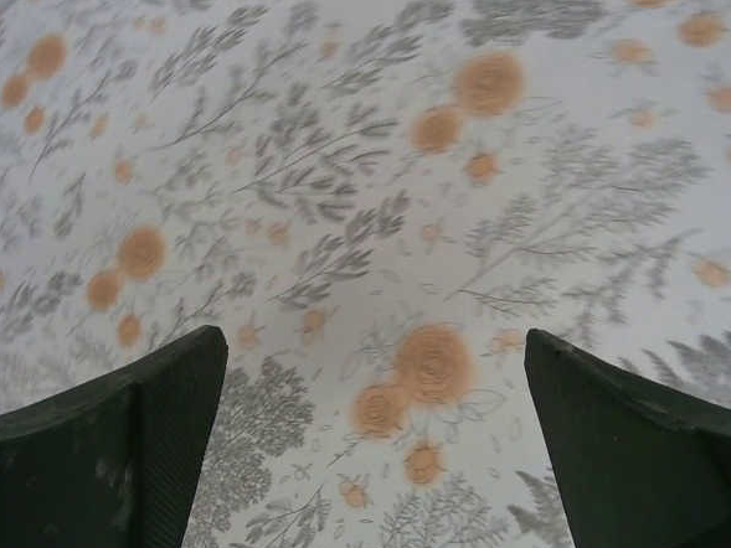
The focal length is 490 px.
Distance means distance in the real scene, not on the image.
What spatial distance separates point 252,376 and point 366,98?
0.638 ft

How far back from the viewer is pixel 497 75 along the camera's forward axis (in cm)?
29.5

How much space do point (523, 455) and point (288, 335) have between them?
0.506 ft

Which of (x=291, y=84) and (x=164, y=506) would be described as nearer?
(x=164, y=506)

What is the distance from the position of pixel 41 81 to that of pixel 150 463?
429 millimetres

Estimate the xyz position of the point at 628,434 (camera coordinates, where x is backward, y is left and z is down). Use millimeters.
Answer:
(-89, -49, 30)

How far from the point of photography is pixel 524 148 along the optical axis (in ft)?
0.93

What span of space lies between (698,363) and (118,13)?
1.546 feet

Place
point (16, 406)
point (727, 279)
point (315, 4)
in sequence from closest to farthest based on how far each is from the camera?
point (727, 279) < point (315, 4) < point (16, 406)

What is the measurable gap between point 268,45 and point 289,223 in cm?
13.3

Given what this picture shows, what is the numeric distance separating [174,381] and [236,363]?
0.703 ft

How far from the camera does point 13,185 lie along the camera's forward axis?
0.39m

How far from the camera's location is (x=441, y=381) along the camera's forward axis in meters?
0.28

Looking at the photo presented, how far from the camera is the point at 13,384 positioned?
36.5cm

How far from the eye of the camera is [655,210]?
260 mm

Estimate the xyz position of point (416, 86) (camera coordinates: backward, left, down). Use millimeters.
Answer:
(-309, -32, -120)

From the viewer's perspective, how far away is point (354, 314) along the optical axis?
0.978ft

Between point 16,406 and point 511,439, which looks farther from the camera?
point 16,406

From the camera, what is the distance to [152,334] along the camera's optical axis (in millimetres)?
337

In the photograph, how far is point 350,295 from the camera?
0.987ft

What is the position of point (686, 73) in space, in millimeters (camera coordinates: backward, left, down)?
(-265, -178, -111)

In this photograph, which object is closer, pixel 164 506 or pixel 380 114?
pixel 164 506

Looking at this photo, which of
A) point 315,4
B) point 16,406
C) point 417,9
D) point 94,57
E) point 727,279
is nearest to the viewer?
point 727,279
